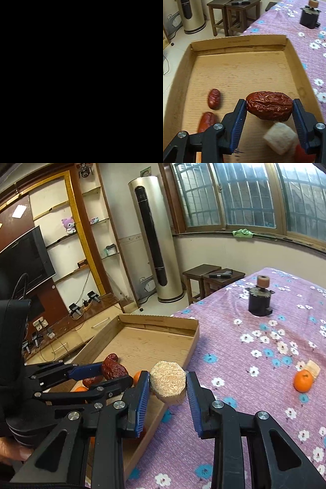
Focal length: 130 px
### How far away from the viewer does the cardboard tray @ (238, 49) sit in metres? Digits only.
0.256

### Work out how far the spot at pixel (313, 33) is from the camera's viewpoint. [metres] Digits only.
0.303

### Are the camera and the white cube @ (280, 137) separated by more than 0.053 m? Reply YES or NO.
YES

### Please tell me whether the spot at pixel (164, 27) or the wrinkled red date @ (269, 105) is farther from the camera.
spot at pixel (164, 27)

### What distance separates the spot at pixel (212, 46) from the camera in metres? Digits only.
0.247

